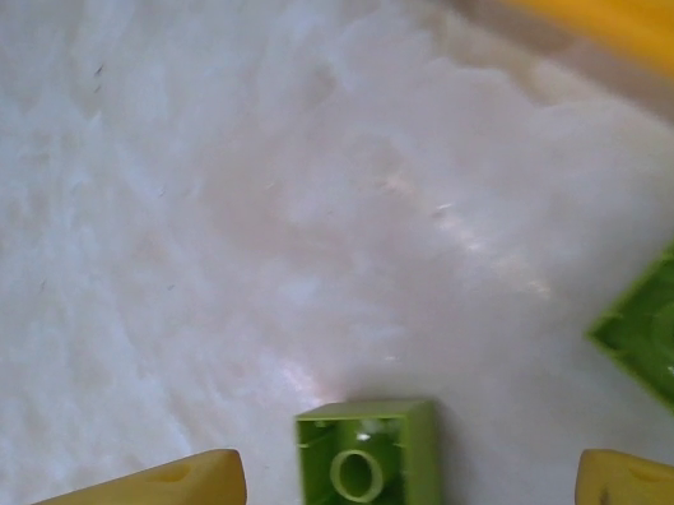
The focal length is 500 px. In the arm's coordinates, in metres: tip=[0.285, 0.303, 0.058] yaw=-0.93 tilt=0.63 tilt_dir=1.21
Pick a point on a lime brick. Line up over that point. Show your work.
Lime brick: pixel (371, 497)
Spot straight below the gripper: (472, 426)
Offset right in the image ≈ -0.021 m
Offset up in the image ≈ -0.014 m
Image right, in the arm's axes = (cos(yaw), sin(yaw)) = (cos(-0.93), sin(-0.93)) = (0.598, -0.802)
Image up, in the arm's axes = (-sin(yaw), cos(yaw)) = (0.802, 0.598)
Move = offset right · image right + offset up · image up = -0.021 · (0.598, -0.802) + (-0.014) · (0.802, 0.598) = (-0.024, 0.008) m
Goal = tip + move = (0.285, 0.303) + (-0.024, 0.008) = (0.261, 0.311) m
Distance to move = √((-0.024)² + 0.008²) = 0.025 m
Already lined up (within 0.02 m)? 0.025 ≥ 0.02, so no
